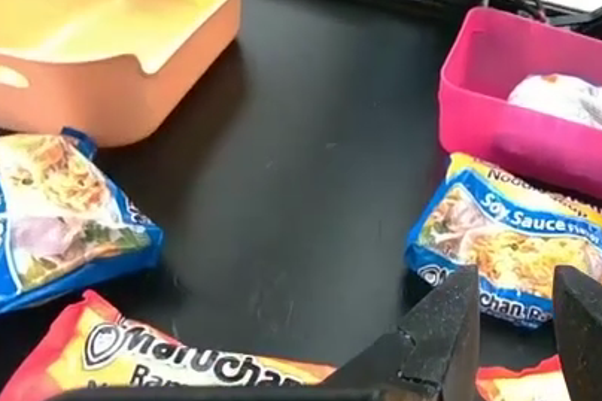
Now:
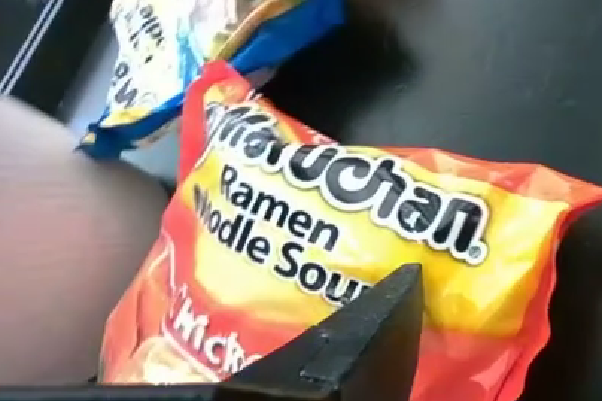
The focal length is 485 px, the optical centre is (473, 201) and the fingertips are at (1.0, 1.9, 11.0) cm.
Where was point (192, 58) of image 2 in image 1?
[6, 270]
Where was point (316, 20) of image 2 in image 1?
[135, 263]
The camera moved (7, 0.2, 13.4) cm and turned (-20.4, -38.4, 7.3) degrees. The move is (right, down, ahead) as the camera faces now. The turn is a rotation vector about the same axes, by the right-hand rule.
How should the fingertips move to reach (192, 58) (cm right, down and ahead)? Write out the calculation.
Match in image 1: (6, 270)
Lens distortion: small
Without the rotation = (6, 270) rotated by (20.4, 38.4, -7.3) degrees = (426, 120)
Parallax in x = 426 - 192 = 234 px
Pixels from centre = 426 - 473 = -47 px
Depth = (focal length * move right - pixels from centre * move ahead) / parallax = (485 * 7 - (-47) * 13.4) / 234 = (3395 - (-629.8)) / 234 = 4024.8 / 234 = 17.2 cm
Right of the camera = (x - centre x) * depth / focal length = (192 - 473) * 17.2 / 485 = -10.0 cm
Down from the camera = (y - centre y) * depth / focal length = (58 - 201) * 17.2 / 485 = -5.1 cm
From the fingertips = (right, down, depth) - fingertips = (-10.0, -5.1, 17.2) - (1.0, 1.9, 11.0) = (-11.0, -7.0, 6.2) cm
Between the fingers? no
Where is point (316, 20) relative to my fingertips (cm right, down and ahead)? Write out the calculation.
Match in image 1: (135, 263)
Lens distortion: small
Without the rotation = (135, 263) rotated by (20.4, 38.4, -7.3) degrees = (502, 103)
Parallax in x = 502 - 316 = 186 px
Pixels from centre = 502 - 473 = 29 px
Depth = (focal length * move right - pixels from centre * move ahead) / parallax = (485 * 7 - 29 * 13.4) / 186 = (3395 - 388.6) / 186 = 3006.4 / 186 = 16.2 cm
Right of the camera = (x - centre x) * depth / focal length = (316 - 473) * 16.2 / 485 = -5.2 cm
Down from the camera = (y - centre y) * depth / focal length = (20 - 201) * 16.2 / 485 = -6.0 cm
From the fingertips = (right, down, depth) - fingertips = (-5.2, -6.0, 16.2) - (1.0, 1.9, 11.0) = (-6.2, -7.9, 5.2) cm
Between the fingers? no
